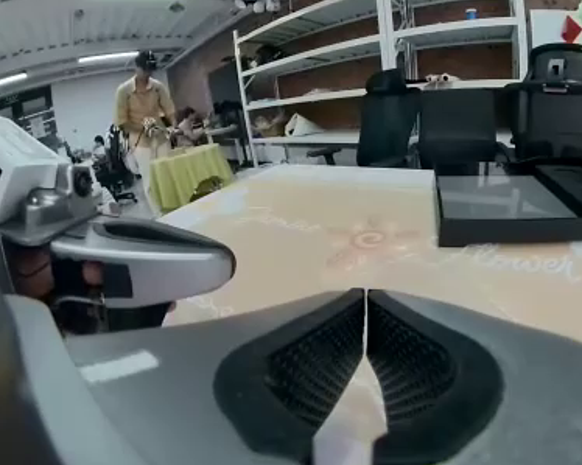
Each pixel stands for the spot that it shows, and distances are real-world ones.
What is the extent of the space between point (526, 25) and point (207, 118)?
501.5 centimetres

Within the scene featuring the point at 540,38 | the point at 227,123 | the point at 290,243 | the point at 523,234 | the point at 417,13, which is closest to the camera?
the point at 523,234

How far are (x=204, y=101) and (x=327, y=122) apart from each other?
3.086 metres

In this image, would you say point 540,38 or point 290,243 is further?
point 540,38

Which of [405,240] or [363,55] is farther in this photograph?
[363,55]

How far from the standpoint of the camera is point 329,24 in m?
1.914

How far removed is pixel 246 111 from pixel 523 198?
3076mm

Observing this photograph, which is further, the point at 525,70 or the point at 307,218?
the point at 525,70

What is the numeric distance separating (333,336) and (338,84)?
9.264 ft

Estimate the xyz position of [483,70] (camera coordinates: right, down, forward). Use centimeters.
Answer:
(154.7, -132.5, 119.6)

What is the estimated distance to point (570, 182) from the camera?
0.590 feet

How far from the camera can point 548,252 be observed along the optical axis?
0.496ft

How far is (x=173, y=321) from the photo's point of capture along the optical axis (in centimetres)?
23.2

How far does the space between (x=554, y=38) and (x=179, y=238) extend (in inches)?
74.62

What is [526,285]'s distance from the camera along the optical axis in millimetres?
141

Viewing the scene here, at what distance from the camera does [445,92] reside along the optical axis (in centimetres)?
99.1

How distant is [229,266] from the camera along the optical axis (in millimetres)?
163

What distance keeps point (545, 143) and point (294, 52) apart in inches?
116.01

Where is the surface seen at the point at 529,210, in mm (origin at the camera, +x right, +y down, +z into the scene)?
(308, -11, 206)

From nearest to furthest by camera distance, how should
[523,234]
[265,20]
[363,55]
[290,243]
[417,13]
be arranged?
[523,234] < [290,243] < [417,13] < [363,55] < [265,20]

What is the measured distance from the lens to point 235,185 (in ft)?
1.884

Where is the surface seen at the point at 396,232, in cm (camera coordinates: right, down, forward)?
(12.6, 0.4, 27.0)

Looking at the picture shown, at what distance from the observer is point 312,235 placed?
1.026 feet
